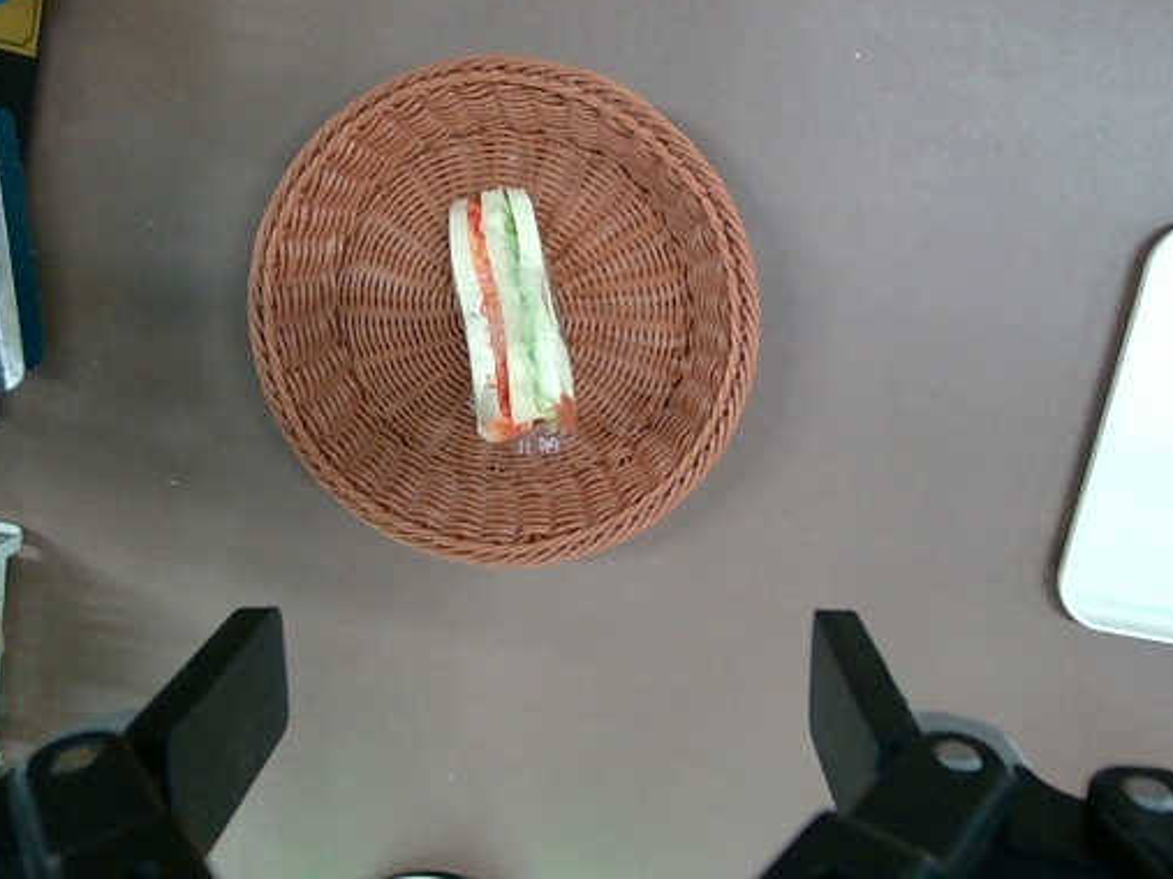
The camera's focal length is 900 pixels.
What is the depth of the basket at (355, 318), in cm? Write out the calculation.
Physical size ~ 29.1 cm
Edges: (504, 56), (504, 563)
Size in the image = 563 - 56 = 507 px
Depth = focal length * physical size / size in the image = 900 * 29.1 / 507 = 51.7 cm
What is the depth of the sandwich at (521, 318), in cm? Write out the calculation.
Physical size ~ 4.8 cm
Edges: (466, 327), (553, 314)
Size in the image = sqrt((553 - 466)**2 + (327 - 314)**2) = 88 px
Depth = focal length * physical size / size in the image = 900 * 4.8 / 88 = 49.1 cm
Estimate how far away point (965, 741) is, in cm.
10.6
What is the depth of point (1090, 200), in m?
0.535
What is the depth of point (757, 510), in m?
0.579
